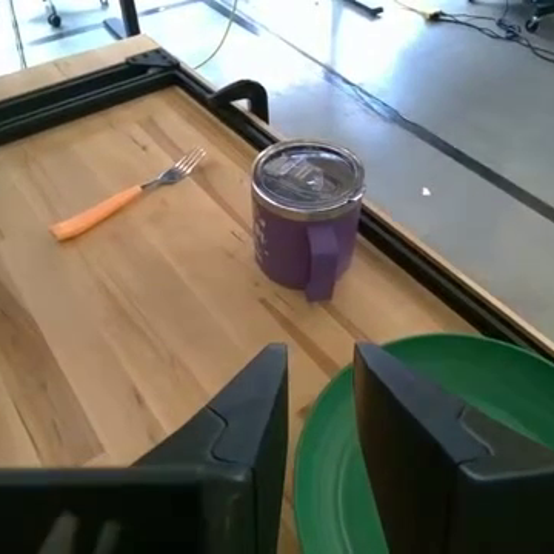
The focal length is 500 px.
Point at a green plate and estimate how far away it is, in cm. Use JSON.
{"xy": [510, 383], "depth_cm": 40.6}
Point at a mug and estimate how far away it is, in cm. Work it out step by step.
Location: (308, 174)
Edges: (308, 142), (308, 299)
Apparent size = 299 - 142 = 157 px
Real size ≈ 14.7 cm
Depth = focal length * real size / apparent size = 500 * 14.7 / 157 = 46.8 cm
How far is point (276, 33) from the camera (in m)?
2.846
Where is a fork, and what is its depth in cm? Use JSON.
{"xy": [65, 230], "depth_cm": 53.7}
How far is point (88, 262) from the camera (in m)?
0.521
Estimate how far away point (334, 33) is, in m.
2.820
